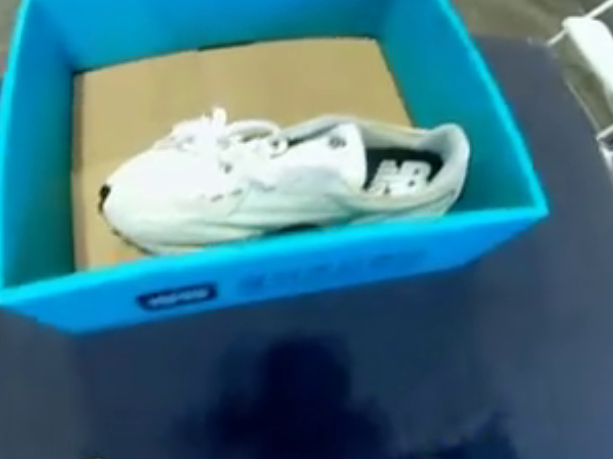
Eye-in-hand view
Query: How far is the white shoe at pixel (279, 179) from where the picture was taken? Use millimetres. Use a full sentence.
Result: The distance between the lens and the white shoe at pixel (279, 179) is 292 mm.
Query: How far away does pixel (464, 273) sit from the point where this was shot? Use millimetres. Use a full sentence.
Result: The photo places pixel (464, 273) at a depth of 407 mm.
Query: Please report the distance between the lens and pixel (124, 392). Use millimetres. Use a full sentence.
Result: The scene depth at pixel (124, 392) is 320 mm.
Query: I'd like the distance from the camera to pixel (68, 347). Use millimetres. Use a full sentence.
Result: The photo places pixel (68, 347) at a depth of 325 mm.
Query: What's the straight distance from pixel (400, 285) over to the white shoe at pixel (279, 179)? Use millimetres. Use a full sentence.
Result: From pixel (400, 285) to the white shoe at pixel (279, 179) it is 167 mm.
